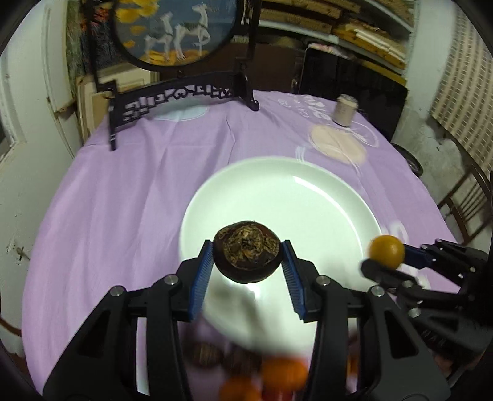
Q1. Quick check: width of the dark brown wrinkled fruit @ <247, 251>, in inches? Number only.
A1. 1.6

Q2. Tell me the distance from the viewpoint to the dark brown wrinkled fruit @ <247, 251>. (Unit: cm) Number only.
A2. 10.1

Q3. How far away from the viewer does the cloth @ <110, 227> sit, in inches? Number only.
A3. 8.3

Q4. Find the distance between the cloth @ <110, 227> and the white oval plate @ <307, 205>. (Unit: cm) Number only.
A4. 28.3

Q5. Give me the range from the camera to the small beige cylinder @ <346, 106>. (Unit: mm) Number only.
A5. 443

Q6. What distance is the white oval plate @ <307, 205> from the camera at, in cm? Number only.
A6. 26.4

